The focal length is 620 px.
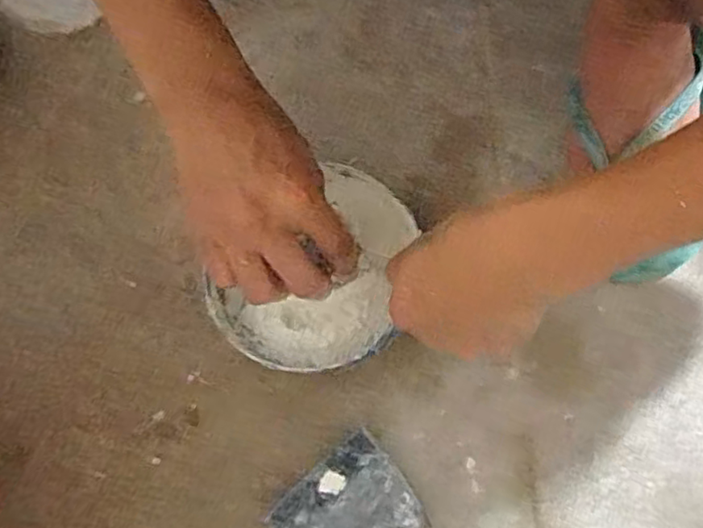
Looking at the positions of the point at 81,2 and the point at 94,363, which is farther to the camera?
the point at 81,2

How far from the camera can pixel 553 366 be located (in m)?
0.41

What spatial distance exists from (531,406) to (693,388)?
0.11 meters

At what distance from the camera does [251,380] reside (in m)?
0.45

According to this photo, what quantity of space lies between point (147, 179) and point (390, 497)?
0.978ft

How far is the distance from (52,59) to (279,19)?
18.4cm

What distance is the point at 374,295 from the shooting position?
42.8 centimetres

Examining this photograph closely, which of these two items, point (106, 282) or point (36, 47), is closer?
point (106, 282)

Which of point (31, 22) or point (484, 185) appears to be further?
point (31, 22)

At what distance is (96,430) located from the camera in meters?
0.45

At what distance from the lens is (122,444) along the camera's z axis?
1.461 feet

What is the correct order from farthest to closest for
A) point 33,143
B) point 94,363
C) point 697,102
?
point 33,143 → point 94,363 → point 697,102

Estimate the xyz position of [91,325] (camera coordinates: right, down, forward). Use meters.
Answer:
(-0.175, 0.040, 0.477)

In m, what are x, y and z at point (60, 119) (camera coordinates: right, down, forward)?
(-0.224, -0.118, 0.528)

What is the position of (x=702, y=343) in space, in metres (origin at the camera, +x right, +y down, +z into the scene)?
(0.243, 0.055, 0.400)

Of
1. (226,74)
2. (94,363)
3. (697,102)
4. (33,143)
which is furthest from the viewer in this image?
(33,143)

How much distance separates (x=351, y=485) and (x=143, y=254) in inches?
9.01

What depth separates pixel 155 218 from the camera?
0.50 meters

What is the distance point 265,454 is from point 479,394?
145mm

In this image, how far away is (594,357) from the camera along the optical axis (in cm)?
40.8

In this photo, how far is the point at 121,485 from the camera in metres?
0.44

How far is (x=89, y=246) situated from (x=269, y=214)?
21.9cm

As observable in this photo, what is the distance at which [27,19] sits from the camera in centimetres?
54.5
